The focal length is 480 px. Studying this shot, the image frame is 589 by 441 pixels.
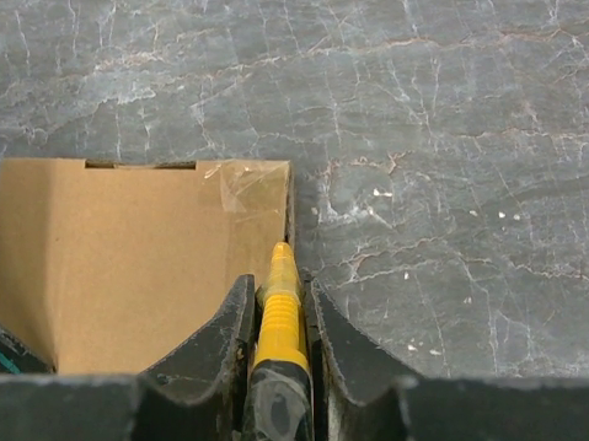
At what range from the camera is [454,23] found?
0.257 m

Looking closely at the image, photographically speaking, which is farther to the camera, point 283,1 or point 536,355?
point 283,1

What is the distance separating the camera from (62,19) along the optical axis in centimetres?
26.5

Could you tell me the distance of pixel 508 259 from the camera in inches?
8.92

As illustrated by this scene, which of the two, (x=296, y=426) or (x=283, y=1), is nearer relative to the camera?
(x=296, y=426)

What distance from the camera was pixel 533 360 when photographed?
0.215m

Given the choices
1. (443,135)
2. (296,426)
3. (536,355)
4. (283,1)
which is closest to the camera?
(296,426)

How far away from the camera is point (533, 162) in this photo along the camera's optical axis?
9.36 inches

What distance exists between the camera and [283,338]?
0.324ft

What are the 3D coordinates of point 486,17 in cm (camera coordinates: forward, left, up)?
(25.8, -10.2, 10.8)

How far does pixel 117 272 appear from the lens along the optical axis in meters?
0.199

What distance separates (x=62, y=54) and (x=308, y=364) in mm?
242

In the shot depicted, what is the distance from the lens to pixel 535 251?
22.7cm

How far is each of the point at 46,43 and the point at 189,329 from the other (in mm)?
183

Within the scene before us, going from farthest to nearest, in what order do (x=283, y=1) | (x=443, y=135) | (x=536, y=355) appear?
(x=283, y=1) → (x=443, y=135) → (x=536, y=355)

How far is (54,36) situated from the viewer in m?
0.262

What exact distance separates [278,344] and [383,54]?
20.0cm

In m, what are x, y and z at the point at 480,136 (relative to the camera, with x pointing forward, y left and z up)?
(0.242, -0.093, 0.042)

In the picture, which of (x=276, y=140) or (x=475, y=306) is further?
(x=276, y=140)

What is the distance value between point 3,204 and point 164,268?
0.083 metres

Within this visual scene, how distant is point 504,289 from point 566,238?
39 mm

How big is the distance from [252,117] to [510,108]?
131mm

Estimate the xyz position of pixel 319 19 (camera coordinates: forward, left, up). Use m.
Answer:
(0.260, -0.013, 0.108)
